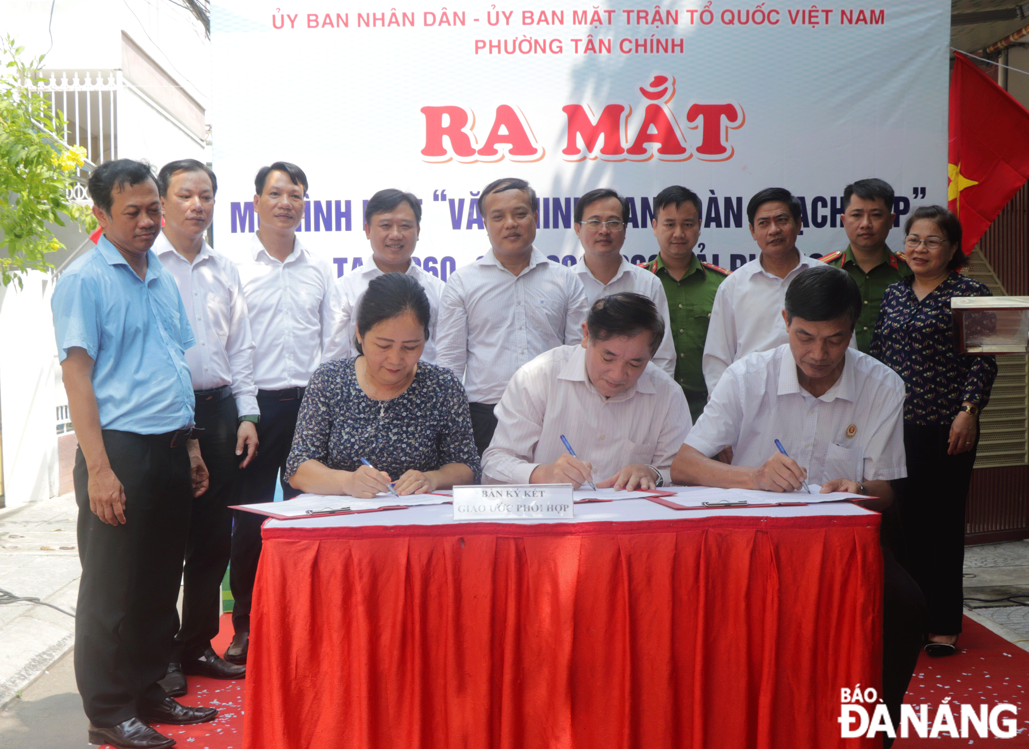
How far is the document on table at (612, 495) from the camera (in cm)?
225.6
